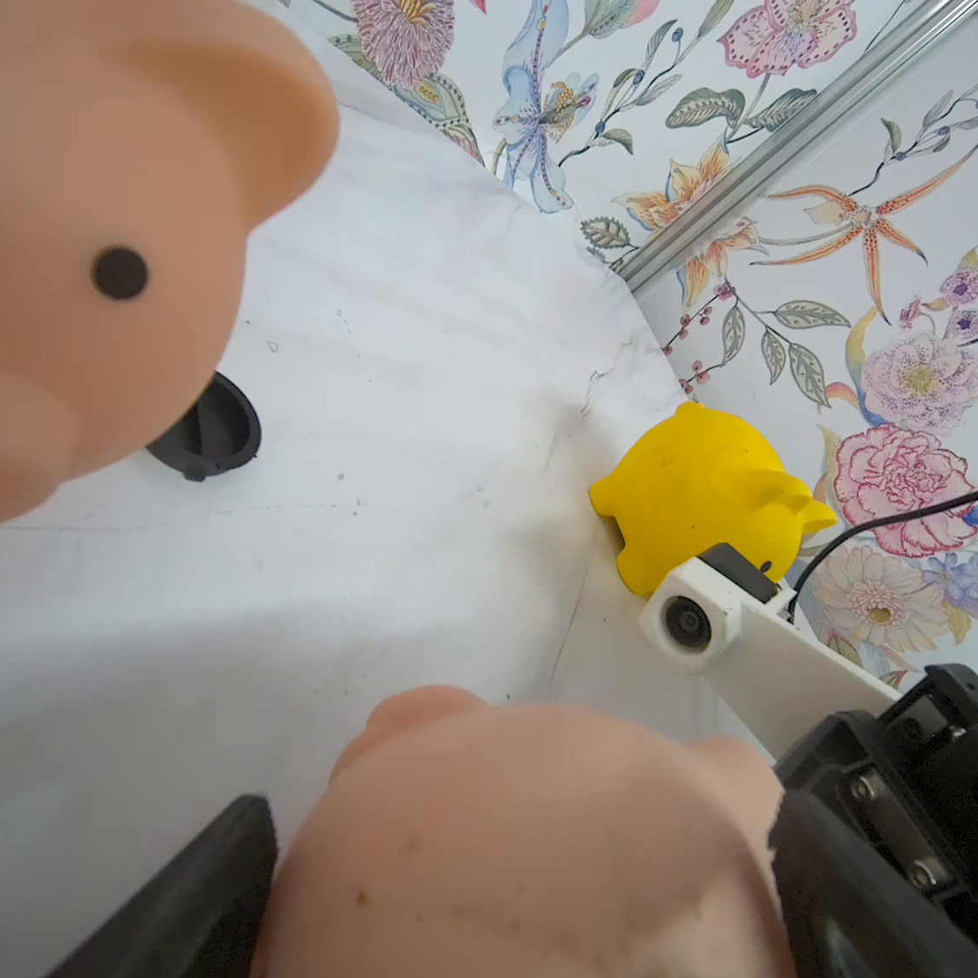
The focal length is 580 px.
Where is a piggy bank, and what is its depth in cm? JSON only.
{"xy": [525, 877], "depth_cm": 7.2}
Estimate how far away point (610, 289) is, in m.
0.703
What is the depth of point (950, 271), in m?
0.655
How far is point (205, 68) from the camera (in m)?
0.076
